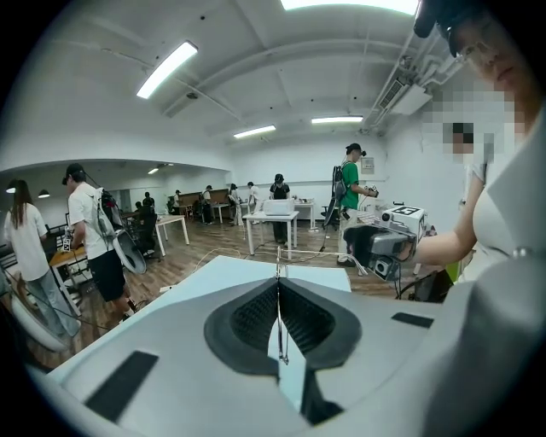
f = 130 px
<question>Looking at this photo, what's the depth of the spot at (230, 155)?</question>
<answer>15.2 ft</answer>
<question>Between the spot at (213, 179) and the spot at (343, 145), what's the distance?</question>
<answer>15.6 ft</answer>
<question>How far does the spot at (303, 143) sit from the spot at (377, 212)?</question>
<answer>10.7 ft</answer>
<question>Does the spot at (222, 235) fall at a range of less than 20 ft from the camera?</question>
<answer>Yes</answer>
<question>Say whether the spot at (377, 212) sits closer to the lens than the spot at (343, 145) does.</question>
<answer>Yes</answer>
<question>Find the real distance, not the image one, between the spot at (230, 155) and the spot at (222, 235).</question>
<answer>10.6 ft</answer>
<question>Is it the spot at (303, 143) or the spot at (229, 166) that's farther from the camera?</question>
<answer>The spot at (229, 166)</answer>
